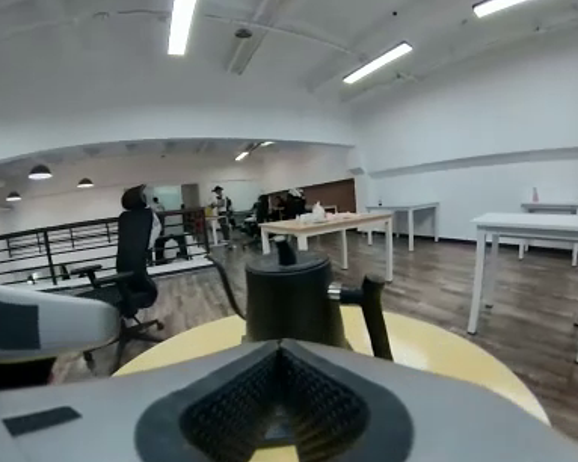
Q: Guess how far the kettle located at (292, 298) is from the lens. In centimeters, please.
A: About 26.4cm
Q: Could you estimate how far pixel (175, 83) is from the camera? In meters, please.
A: About 3.408m
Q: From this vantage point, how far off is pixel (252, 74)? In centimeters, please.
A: About 405.6cm
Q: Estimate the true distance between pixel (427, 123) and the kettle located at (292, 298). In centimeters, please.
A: About 496.2cm
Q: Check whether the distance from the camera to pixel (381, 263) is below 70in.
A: No
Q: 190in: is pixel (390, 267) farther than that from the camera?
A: No
